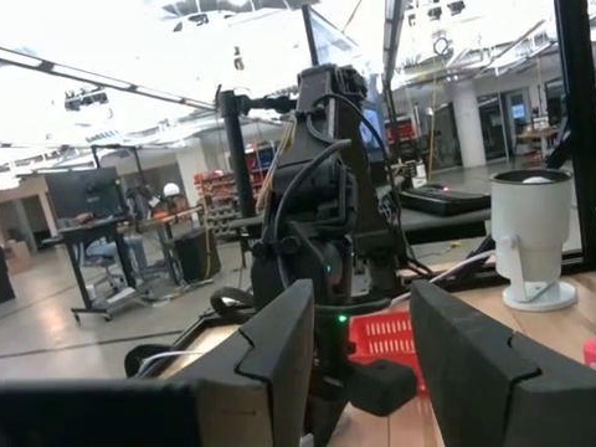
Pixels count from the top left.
Q1. Could you check which is nearer to the camera, the spot at <477, 22> or the spot at <188, 154>?
A1. The spot at <477, 22>.

Q2. How far from the spot at <188, 154> is the spot at <302, 240>?
A2. 443 cm.

Q3. Estimate the distance that separates the spot at <224, 47> and the spot at <477, 22>.
A3. 256 cm.

Q4. Depth to the spot at <436, 65>, please.
A4. 400 cm.

Q5. The spot at <476, 122> from the spot at <582, 176>, distance?
A5. 384 cm.

